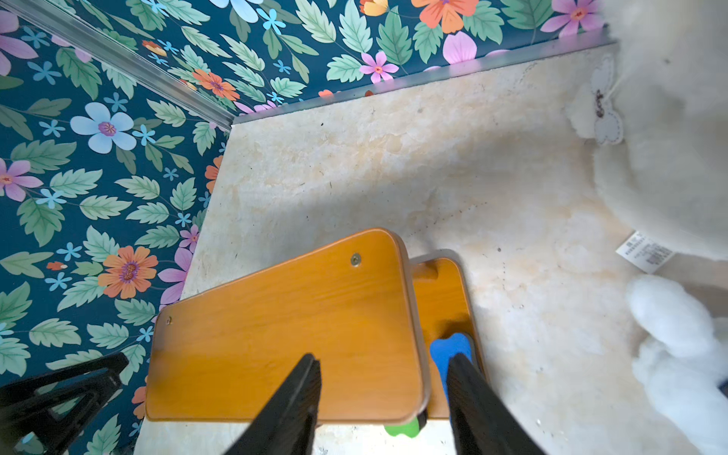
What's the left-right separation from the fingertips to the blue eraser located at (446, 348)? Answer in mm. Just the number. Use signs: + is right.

62

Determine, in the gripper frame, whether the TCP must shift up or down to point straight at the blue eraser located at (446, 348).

down

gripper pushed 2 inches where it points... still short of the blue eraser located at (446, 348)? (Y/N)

Y.

